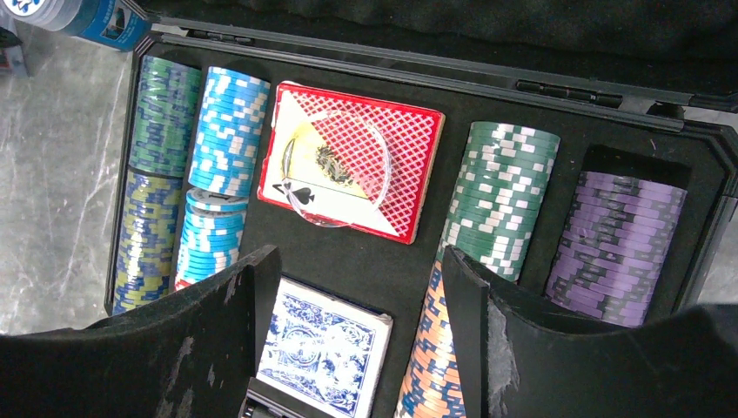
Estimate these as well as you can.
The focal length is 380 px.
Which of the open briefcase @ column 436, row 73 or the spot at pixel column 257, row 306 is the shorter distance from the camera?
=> the spot at pixel column 257, row 306
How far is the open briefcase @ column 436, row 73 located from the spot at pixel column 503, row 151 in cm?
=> around 5.3 centimetres
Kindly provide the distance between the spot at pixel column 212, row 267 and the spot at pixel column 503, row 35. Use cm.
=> around 19.9 centimetres
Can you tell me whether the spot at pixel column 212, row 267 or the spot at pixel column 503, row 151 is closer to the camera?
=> the spot at pixel column 503, row 151
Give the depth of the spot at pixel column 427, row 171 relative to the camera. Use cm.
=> around 18.0 centimetres
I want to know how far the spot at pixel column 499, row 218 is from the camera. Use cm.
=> around 16.1 centimetres
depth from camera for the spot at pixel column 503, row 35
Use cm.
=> around 17.2 centimetres
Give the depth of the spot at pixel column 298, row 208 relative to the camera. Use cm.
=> around 19.7 centimetres
